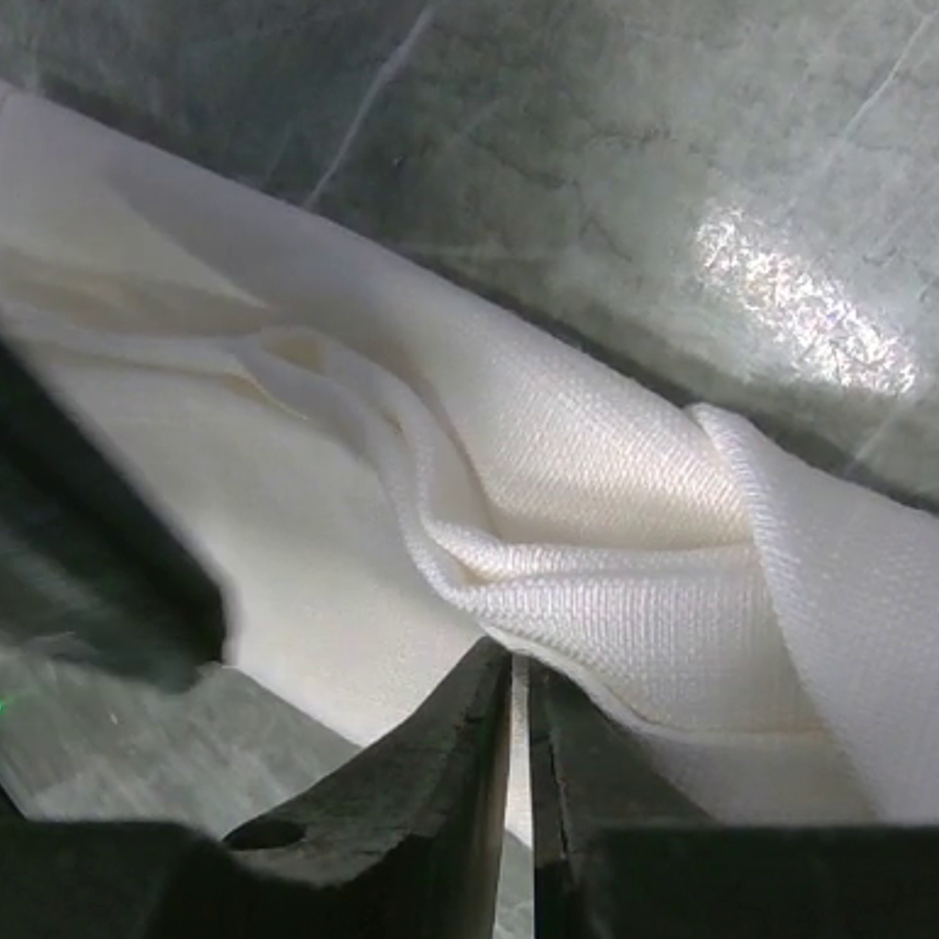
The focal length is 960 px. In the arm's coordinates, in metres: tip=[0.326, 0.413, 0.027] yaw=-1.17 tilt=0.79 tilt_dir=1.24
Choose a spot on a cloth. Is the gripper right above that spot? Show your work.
Cloth: at (406, 476)
Where the gripper would land: (559, 637)
Offset right in the picture ≈ -0.012 m
Offset up in the picture ≈ 0.030 m
Picture right, in the arm's axes = (cos(yaw), sin(yaw)) = (cos(-1.17), sin(-1.17)) = (0.390, -0.921)
Picture up, in the arm's axes = (-sin(yaw), cos(yaw)) = (0.921, 0.390)
Move = offset right · picture right + offset up · picture up = -0.012 · (0.390, -0.921) + 0.030 · (0.921, 0.390) = (0.023, 0.023) m
Target = tip + move = (0.326, 0.413) + (0.023, 0.023) = (0.349, 0.436) m
Distance to move = √(0.023² + 0.023²) = 0.033 m
Lined up (within 0.02 m)? 0.033 ≥ 0.02, so no
